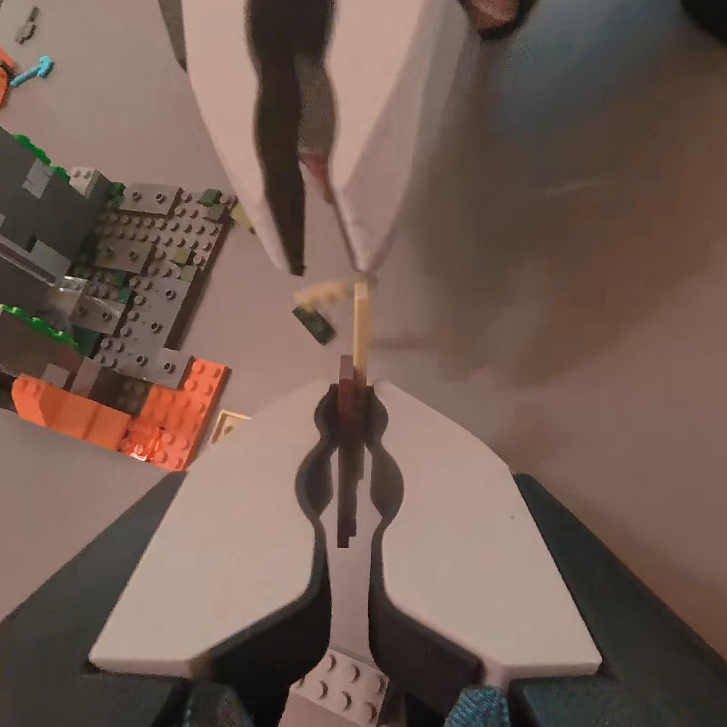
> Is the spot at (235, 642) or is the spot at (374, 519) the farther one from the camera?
The spot at (374, 519)
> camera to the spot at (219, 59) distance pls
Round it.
13 cm
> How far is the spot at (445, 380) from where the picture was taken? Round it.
18 cm
